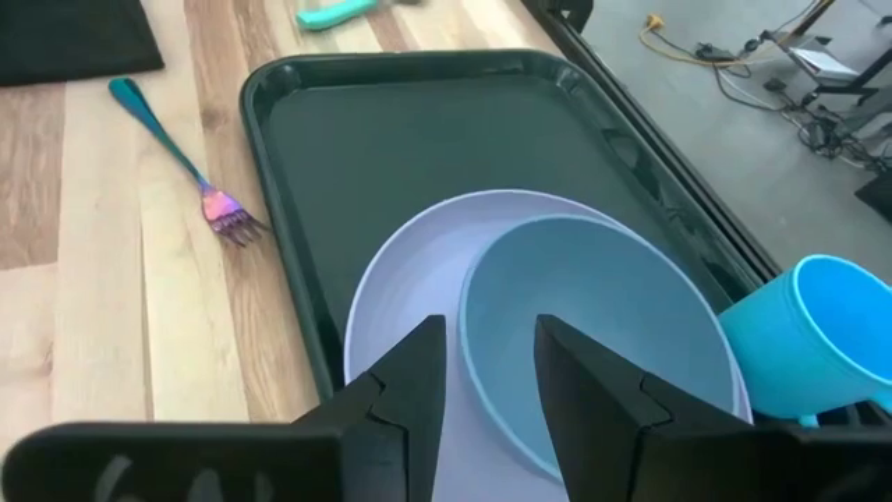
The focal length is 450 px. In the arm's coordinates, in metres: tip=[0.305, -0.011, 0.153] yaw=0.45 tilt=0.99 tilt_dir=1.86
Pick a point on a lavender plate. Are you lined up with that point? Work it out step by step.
Lavender plate: pixel (404, 279)
Where the gripper would land if lowered vertically: (390, 461)
Gap right in the picture ≈ -0.001 m
Gap up in the picture ≈ 0.108 m
Picture right, in the arm's axes = (cos(yaw), sin(yaw)) = (cos(0.45), sin(0.45)) = (0.900, 0.435)
Picture up, in the arm's axes = (-sin(yaw), cos(yaw)) = (-0.435, 0.900)
Move = gap right × picture right + gap up × picture up = -0.001 × (0.900, 0.435) + 0.108 × (-0.435, 0.900) = (-0.048, 0.097) m
Goal = tip + move = (0.305, -0.011) + (-0.048, 0.097) = (0.257, 0.086) m
Distance to move = √((-0.048)² + 0.097²) = 0.108 m
Lined up (within 0.02 m)? 0.108 ≥ 0.02, so no
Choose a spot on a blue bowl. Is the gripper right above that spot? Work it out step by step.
Blue bowl: pixel (611, 292)
Where the gripper would land if lowered vertically: (390, 461)
Gap right in the picture ≈ 0.128 m
Gap up in the picture ≈ 0.099 m
Picture right, in the arm's axes = (cos(yaw), sin(yaw)) = (cos(0.45), sin(0.45)) = (0.900, 0.435)
Picture up, in the arm's axes = (-sin(yaw), cos(yaw)) = (-0.435, 0.900)
Move = gap right × picture right + gap up × picture up = 0.128 × (0.900, 0.435) + 0.099 × (-0.435, 0.900) = (0.072, 0.145) m
Goal = tip + move = (0.305, -0.011) + (0.072, 0.145) = (0.377, 0.134) m
Distance to move = √(0.072² + 0.145²) = 0.162 m
Lined up (within 0.02 m)? 0.162 ≥ 0.02, so no
